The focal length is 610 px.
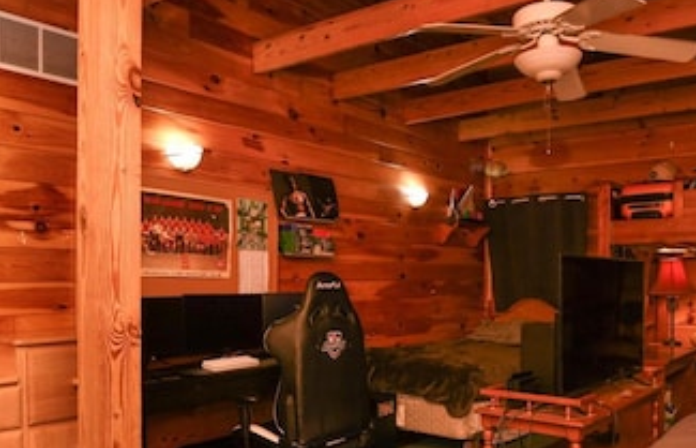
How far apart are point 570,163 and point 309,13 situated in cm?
260

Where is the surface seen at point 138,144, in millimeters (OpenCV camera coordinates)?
(-672, -251, 2302)

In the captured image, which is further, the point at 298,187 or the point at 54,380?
the point at 298,187

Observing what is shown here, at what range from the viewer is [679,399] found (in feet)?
14.0

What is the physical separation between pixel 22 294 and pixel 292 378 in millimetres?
1372

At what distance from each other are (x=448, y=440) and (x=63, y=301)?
2.61 metres

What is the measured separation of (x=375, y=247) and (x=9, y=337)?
256cm

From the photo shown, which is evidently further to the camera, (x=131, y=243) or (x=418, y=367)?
(x=418, y=367)

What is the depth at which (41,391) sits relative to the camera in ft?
8.63

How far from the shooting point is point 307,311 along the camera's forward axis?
2.56 meters

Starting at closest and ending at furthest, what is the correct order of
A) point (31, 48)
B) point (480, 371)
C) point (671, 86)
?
point (31, 48)
point (480, 371)
point (671, 86)

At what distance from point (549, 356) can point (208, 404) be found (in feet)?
5.90

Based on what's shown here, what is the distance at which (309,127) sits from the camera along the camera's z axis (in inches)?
177

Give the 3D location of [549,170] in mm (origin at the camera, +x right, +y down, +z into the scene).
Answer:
(1900, -506, 5598)

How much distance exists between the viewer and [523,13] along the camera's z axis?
91.1 inches

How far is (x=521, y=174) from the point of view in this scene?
583cm

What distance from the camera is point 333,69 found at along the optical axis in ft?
15.2

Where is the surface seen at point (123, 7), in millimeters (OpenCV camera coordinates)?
(-696, -689, 2298)

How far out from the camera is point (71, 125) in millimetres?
3332

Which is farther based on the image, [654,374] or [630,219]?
[630,219]

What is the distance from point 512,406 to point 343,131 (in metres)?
2.64

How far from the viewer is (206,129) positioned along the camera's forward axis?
154 inches

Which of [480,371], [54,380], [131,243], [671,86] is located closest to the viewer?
[131,243]
